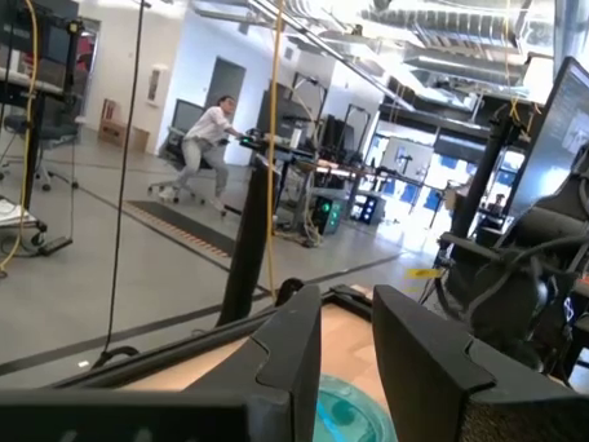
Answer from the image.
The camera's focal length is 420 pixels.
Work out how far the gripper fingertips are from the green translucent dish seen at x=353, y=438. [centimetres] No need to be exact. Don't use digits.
Forty-two centimetres
